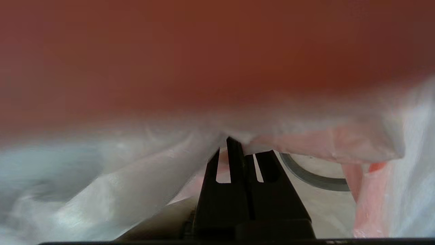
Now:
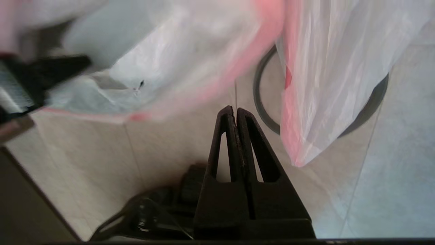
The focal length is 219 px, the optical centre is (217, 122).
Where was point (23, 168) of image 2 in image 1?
out of view
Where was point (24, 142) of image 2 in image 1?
out of view
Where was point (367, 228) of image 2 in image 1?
out of view
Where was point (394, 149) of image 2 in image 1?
out of view
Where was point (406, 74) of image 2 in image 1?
out of view
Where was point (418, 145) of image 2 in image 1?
out of view
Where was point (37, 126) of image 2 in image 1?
out of view
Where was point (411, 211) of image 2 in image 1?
out of view
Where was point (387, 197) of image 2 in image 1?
out of view
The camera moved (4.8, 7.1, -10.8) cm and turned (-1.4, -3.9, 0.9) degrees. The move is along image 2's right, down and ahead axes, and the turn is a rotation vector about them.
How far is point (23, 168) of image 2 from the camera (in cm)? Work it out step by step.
In image 1: out of view, so can't triangulate
Depth by eye ~ 76.8 cm
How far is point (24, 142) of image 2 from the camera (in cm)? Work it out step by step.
In image 1: out of view, so can't triangulate
Depth by eye ~ 69.9 cm
